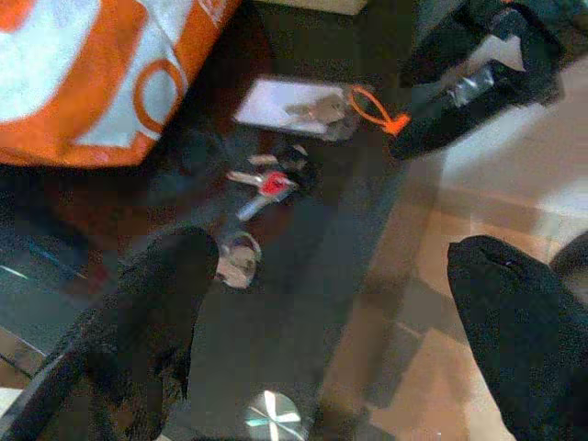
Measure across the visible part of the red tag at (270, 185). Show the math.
True size ≈ 2.3 cm
Edge pixels: (260, 193), (286, 176)
Size in the image = √((286 − 260)² + (193 − 176)²) = 31 px
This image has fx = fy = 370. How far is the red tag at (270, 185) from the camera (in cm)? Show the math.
Depth = focal length × true size ÷ size in the image = 370 × 2.3 ÷ 31 = 27.5 cm
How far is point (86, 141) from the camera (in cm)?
28.1
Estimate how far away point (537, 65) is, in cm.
17.8
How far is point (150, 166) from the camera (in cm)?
32.6
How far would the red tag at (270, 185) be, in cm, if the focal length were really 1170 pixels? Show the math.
Depth = focal length × true size ÷ size in the image = 1170 × 2.3 ÷ 31 = 86.8 cm
